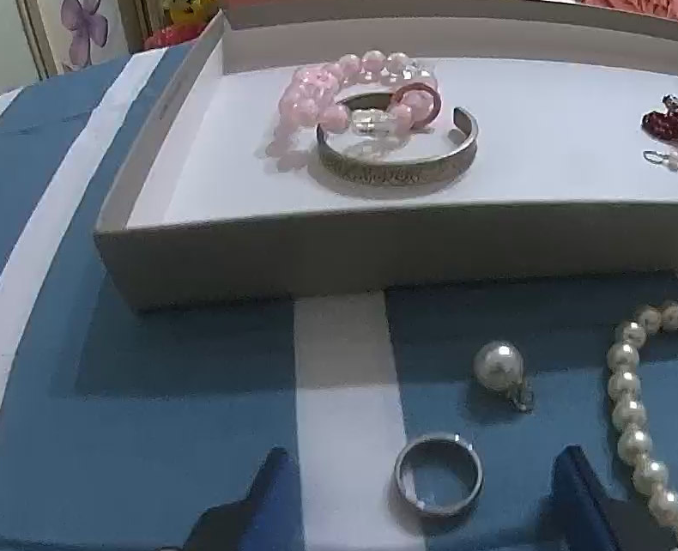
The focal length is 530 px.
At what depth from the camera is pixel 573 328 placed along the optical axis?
14.7 centimetres

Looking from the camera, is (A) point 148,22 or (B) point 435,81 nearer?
(B) point 435,81

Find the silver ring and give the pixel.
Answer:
(436, 476)

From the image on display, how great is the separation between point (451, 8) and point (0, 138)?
0.299 metres

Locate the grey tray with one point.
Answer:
[515,264]

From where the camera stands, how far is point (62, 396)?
0.148 metres

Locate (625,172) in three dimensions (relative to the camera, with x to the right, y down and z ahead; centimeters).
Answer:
(12.1, -4.8, 20.1)

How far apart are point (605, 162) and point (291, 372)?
16.2 cm

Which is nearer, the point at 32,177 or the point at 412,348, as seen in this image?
the point at 412,348

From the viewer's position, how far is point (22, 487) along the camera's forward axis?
127 mm

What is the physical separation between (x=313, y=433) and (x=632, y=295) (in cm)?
11.1

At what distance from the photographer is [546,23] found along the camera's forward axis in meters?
0.285

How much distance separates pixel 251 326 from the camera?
16.0cm

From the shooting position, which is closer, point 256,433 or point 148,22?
point 256,433

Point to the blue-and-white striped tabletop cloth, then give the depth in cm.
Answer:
(172, 404), 14.3 cm

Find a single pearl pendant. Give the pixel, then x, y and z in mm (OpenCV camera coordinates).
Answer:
(499,366), at (41, 23, 131)

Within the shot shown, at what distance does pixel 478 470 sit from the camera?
117 mm

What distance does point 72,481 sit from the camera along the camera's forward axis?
0.128m

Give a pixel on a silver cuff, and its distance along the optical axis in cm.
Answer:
[396,170], 19.6 cm

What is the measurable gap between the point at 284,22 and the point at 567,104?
169 millimetres

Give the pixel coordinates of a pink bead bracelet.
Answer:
[335,91]

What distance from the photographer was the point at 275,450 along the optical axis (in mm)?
122

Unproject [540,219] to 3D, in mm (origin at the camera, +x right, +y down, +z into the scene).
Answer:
(56, -17, 140)
